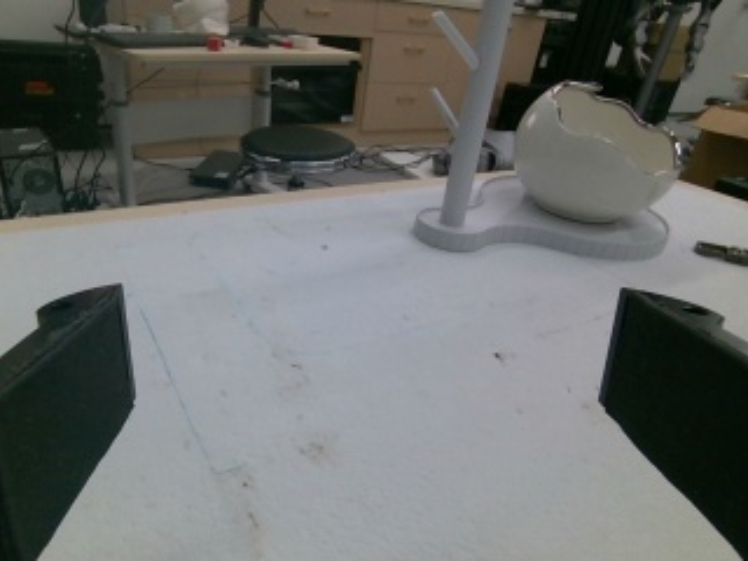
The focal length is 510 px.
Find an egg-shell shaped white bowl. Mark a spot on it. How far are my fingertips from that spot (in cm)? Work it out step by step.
Where the fingertips would meet: at (358, 314), depth ≈ 11.4 cm
Egg-shell shaped white bowl: at (594, 157), depth ≈ 39.5 cm
Forward = object depth − fingertip depth = 39.5 − 11.4 = 28.1 cm
Right of the fingertips ≈ 20.9 cm
Down from the fingertips ≈ -10.4 cm
Distance = √(forward² + right² + down²) = √(28.1² + 20.9² + (-10.4)²) = 36.5 cm
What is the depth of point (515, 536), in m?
0.189
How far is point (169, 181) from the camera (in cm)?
217.2
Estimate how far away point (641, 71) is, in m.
2.686
